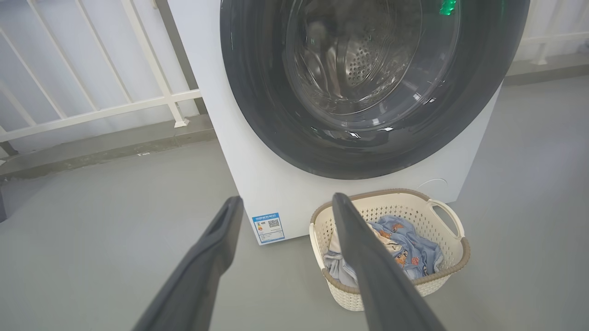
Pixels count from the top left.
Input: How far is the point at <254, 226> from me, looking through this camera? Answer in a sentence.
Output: From where the picture was taken, the point at <254, 226> is about 55.2 centimetres away.
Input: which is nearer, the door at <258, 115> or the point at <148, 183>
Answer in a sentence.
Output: Of the point at <148, 183> and the door at <258, 115>, the one nearer the lens is the door at <258, 115>.
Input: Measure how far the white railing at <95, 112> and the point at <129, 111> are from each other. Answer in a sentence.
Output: The white railing at <95, 112> and the point at <129, 111> are 13.6 centimetres apart.
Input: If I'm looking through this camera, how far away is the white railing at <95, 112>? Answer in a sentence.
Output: The camera sees the white railing at <95, 112> at a depth of 100.8 centimetres.
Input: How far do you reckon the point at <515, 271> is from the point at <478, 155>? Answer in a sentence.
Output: A string stretched from the point at <515, 271> to the point at <478, 155> would measure 47.2 centimetres.
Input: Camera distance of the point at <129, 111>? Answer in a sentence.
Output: In camera coordinates, the point at <129, 111> has a depth of 104.8 centimetres.
